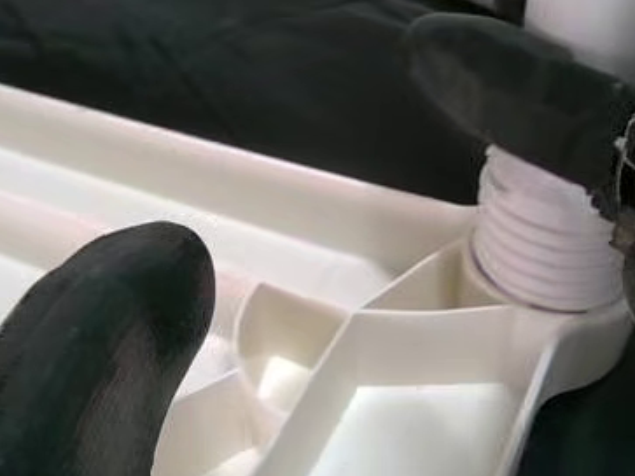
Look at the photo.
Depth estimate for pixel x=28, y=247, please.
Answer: 28.0 cm
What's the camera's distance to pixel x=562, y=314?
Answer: 20.9 cm
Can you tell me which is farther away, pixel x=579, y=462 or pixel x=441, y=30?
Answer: Pixel x=579, y=462
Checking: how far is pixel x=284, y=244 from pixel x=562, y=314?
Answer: 10.8 cm
